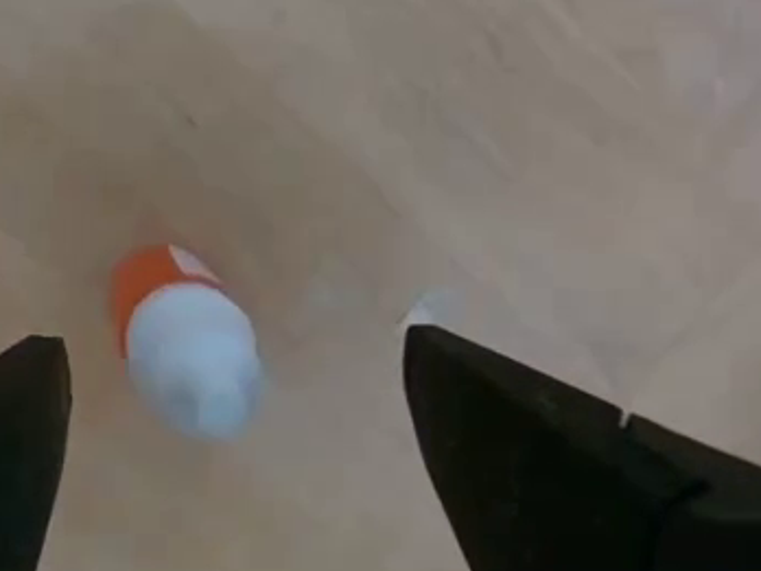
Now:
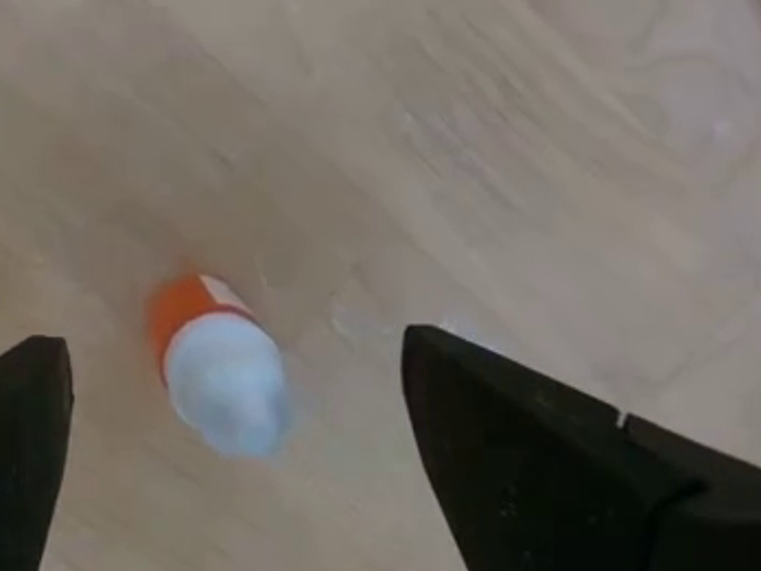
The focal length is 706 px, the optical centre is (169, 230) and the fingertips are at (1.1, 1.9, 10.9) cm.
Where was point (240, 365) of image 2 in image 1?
[208, 338]
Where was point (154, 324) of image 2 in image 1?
[114, 296]
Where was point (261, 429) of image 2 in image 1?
[231, 406]
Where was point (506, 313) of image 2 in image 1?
[492, 283]
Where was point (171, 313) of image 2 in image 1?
[133, 284]
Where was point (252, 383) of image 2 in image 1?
[222, 358]
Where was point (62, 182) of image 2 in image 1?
[14, 147]
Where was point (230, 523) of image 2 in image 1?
[195, 505]
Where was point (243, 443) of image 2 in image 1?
[211, 420]
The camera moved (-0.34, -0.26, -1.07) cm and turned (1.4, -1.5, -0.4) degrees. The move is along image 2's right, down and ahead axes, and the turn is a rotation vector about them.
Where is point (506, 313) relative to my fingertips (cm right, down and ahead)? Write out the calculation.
Same point in image 1: (492, 283)
Lens distortion: small
With the camera's turn undone = (492, 283) rotated by (-1.4, 1.5, 0.4) degrees = (515, 304)
Parallax in x = 515 - 506 = 9 px, too small to triangulate
Estimated depth ~ 15.2 cm
Right of the camera = (x - centre x) * depth / focal length = (506 - 169) * 15.2 / 706 = 7.3 cm
Down from the camera = (y - centre y) * depth / focal length = (313 - 230) * 15.2 / 706 = 1.8 cm
From the fingertips = (right, down, depth) - fingertips = (7.3, 1.8, 15.2) - (1.1, 1.9, 10.9) = (6.2, -0.1, 4.3) cm
Is that point where the fingertips would close? no
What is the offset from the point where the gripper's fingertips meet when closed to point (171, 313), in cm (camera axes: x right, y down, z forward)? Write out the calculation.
Same point in image 1: (133, 284)
Lens distortion: small
With the camera's turn undone = (133, 284) rotated by (-1.4, 1.5, 0.4) degrees = (151, 301)
Parallax in x = 151 - 171 = -20 px
Pixels from centre = 151 - 169 = -18 px
Depth = (focal length * move right - pixels from centre * move ahead) / parallax = (706 * (-0.34) - (-18) * (-1.07)) / (-20) = (-240.04 - 19.26) / (-20) = -259.3 / (-20) = 13.0 cm
Right of the camera = (x - centre x) * depth / focal length = (171 - 169) * 13.0 / 706 = 0.0 cm
Down from the camera = (y - centre y) * depth / focal length = (313 - 230) * 13.0 / 706 = 1.5 cm
From the fingertips = (right, down, depth) - fingertips = (0.0, 1.5, 13.0) - (1.1, 1.9, 10.9) = (-1.1, -0.4, 2.1) cm
Is that point where the fingertips would close? no
